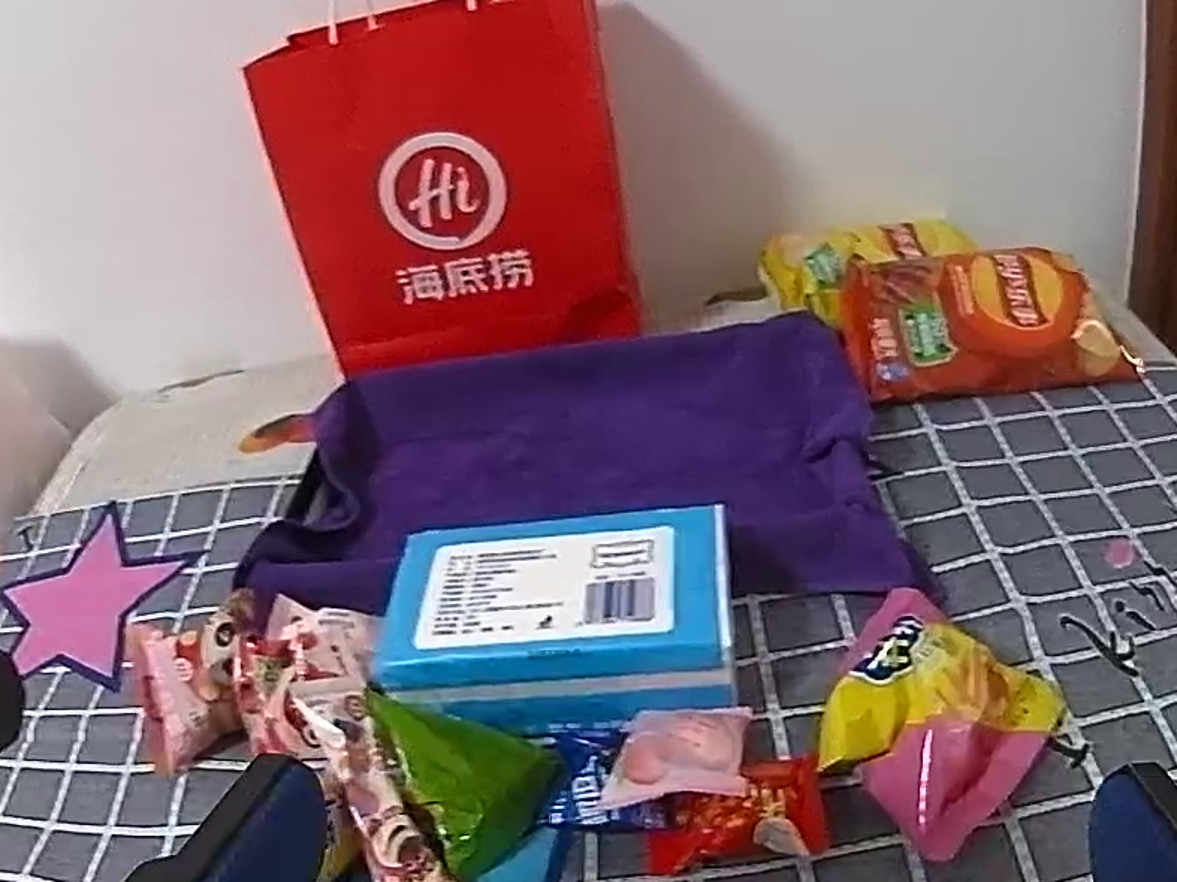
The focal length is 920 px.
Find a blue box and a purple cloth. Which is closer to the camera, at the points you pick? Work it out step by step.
Blue box: at (543, 622), depth ~ 38.6 cm
Purple cloth: at (751, 420), depth ~ 57.8 cm
Comparison: 38.6 < 57.8
Answer: blue box
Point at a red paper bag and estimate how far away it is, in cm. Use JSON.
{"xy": [435, 144], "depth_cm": 53.7}
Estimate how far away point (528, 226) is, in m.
0.582
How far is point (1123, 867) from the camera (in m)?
0.098
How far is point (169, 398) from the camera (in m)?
0.708
